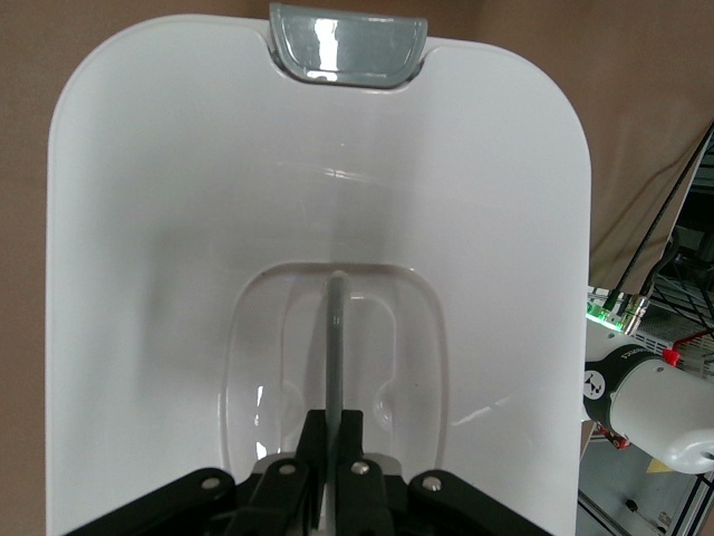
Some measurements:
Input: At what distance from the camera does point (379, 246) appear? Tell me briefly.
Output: Approximately 184 millimeters.
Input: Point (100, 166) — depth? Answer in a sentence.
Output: The depth is 156 millimeters.
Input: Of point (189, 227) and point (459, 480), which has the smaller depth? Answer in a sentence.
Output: Point (459, 480) is nearer the lens.
